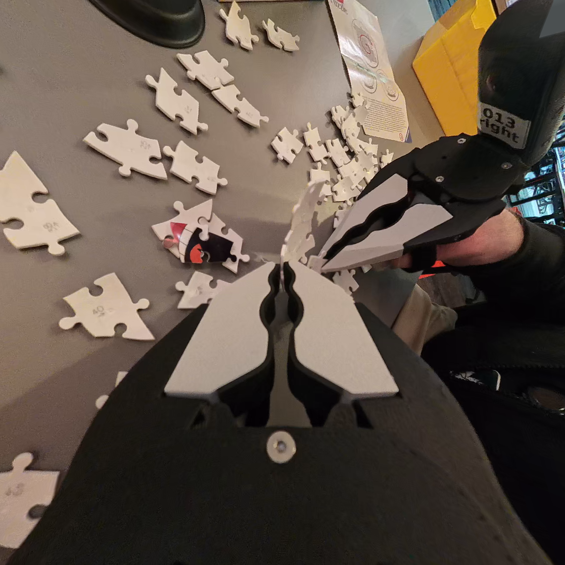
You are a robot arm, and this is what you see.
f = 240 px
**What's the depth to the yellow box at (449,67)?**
The yellow box at (449,67) sits about 424 mm away.

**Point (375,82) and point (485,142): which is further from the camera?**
Farther: point (375,82)

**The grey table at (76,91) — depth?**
The camera is 128 mm from the grey table at (76,91).

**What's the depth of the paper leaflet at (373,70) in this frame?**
The depth is 348 mm.

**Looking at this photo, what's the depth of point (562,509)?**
Around 155 mm.

